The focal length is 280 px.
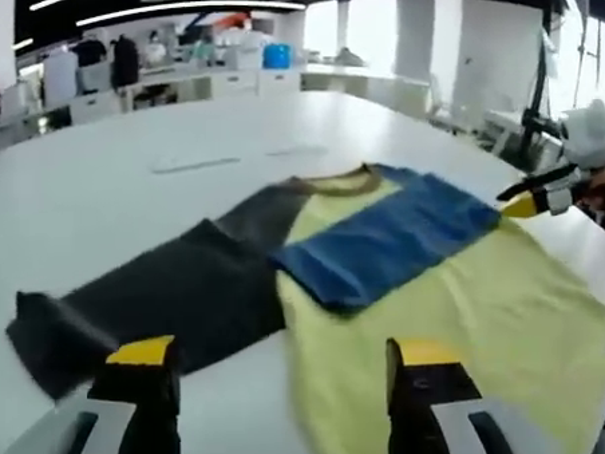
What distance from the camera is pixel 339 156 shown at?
0.473m

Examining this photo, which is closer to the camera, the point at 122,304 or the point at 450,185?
the point at 122,304

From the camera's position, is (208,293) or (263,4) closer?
(208,293)

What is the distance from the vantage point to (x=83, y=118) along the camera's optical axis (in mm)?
1522

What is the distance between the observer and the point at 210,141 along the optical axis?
51.5cm

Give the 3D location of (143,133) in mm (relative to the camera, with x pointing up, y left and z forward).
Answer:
(226, 377, 581)

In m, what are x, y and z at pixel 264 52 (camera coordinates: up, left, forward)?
(1.549, 0.314, 2.184)

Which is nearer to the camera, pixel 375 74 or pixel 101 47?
pixel 101 47

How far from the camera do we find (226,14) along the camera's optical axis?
4.541m

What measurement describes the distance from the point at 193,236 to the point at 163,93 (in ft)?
15.250

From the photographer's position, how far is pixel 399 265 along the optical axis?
0.248m

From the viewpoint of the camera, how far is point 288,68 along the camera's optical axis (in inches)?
90.08

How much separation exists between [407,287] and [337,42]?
596.0 cm

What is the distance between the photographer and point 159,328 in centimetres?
17.5

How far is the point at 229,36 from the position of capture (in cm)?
440.3

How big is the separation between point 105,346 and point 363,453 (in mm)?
168

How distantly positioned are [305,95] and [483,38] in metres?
4.199

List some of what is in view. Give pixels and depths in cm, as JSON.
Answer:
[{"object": "shirt", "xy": [470, 322], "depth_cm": 19.7}, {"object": "dark sleeve", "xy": [162, 295], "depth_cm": 20.2}]
